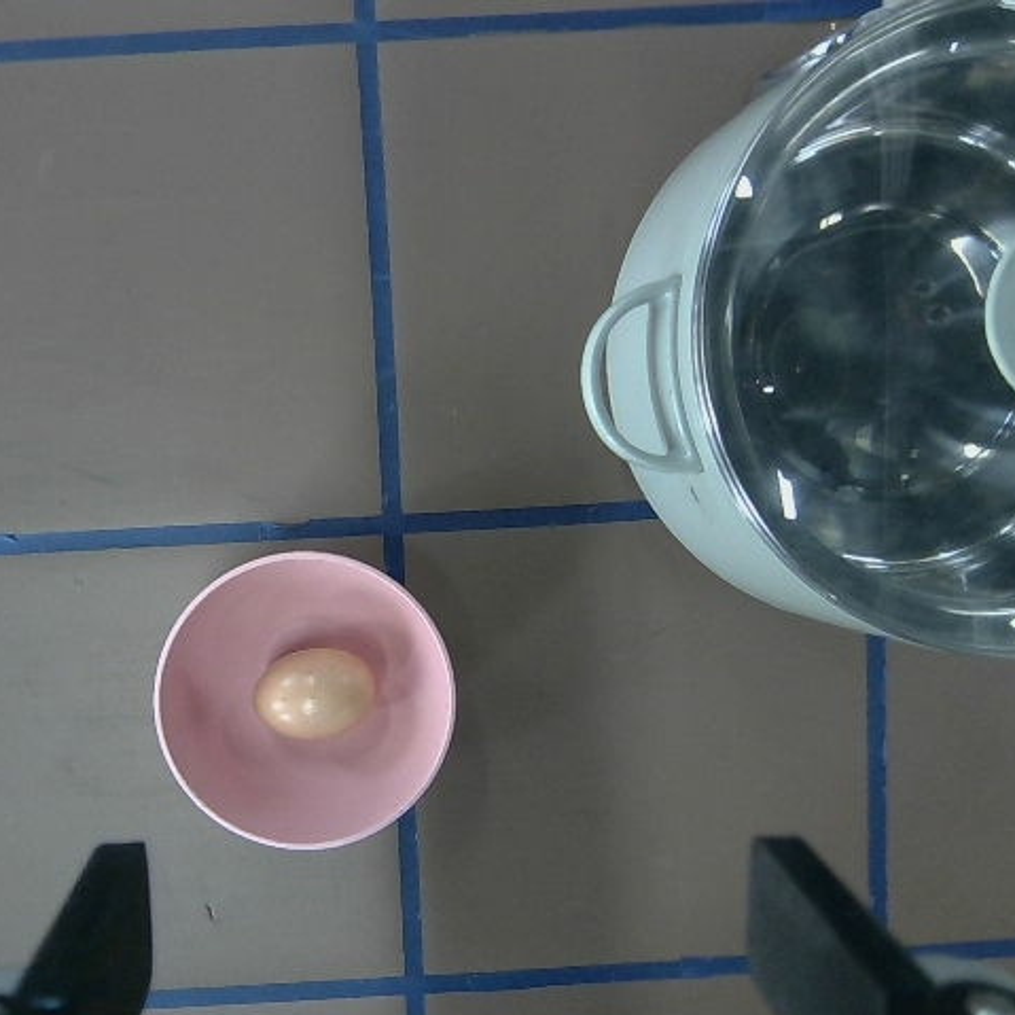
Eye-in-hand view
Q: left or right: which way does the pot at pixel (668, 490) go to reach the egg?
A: Left.
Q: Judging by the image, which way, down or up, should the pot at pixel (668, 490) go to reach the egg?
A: Down.
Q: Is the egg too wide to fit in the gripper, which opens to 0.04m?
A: Yes.
